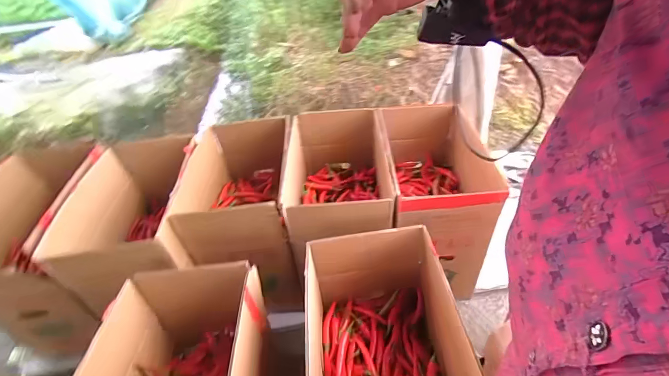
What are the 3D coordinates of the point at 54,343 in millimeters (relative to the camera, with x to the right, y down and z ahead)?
(-917, 509, 1125)

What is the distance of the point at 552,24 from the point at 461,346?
0.666 meters

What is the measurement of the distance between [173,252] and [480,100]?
123.6 cm

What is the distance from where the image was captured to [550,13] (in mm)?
329

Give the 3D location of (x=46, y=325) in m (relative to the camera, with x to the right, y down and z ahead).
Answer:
(-0.893, 0.425, 1.065)

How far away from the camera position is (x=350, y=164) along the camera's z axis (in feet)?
4.885

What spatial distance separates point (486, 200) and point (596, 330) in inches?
31.20

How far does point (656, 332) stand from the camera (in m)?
0.149

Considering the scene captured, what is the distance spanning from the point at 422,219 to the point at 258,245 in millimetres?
506

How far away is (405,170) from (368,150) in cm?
17.6

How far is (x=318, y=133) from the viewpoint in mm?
1347

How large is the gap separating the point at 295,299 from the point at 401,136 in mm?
754

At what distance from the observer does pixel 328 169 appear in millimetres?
1449

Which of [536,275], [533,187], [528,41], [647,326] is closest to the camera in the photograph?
[647,326]

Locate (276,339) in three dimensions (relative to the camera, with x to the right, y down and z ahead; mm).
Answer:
(-208, 547, 1243)

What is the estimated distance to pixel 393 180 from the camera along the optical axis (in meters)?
0.975

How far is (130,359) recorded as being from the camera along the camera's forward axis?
851mm

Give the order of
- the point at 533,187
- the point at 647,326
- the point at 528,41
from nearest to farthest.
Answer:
the point at 647,326, the point at 533,187, the point at 528,41

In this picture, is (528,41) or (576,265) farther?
(528,41)

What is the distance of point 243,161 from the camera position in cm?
139.4

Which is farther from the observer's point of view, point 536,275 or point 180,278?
point 180,278

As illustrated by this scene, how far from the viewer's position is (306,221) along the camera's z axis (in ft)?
3.097

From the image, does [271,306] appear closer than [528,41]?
No
